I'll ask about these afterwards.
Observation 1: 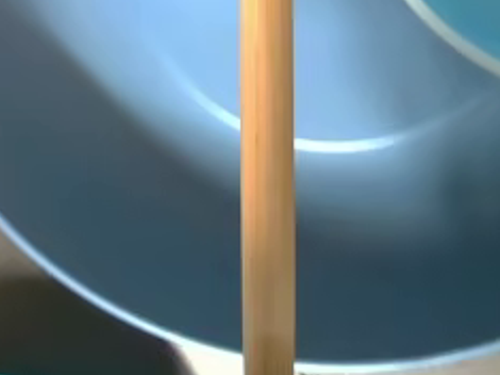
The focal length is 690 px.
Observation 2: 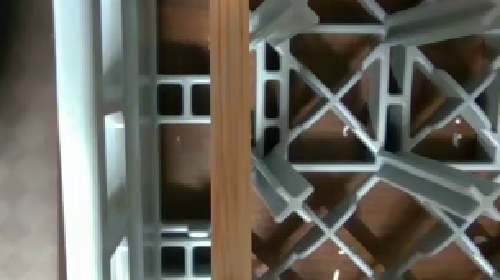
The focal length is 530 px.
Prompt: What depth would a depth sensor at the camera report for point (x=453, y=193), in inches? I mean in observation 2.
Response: 6.2 inches

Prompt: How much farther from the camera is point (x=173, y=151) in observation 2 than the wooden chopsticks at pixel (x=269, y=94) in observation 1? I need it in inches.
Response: 5.3 inches

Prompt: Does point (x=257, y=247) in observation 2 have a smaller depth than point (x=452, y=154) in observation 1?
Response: no

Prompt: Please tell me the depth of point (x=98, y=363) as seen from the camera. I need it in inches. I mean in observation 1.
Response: 8.2 inches

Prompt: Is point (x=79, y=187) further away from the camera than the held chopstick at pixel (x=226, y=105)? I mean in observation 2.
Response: yes

